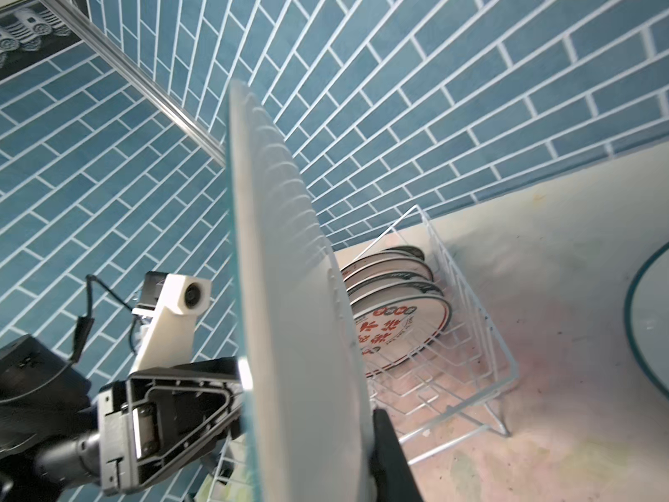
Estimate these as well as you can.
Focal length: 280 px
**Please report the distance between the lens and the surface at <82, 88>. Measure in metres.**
0.743 m.

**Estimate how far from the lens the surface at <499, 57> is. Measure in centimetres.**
39.3 cm.

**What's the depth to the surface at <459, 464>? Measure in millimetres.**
291 mm.

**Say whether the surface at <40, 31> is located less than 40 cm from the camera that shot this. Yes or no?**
No.

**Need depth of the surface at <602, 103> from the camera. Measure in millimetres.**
372 mm.

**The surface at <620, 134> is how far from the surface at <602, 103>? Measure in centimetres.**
5.5 cm.

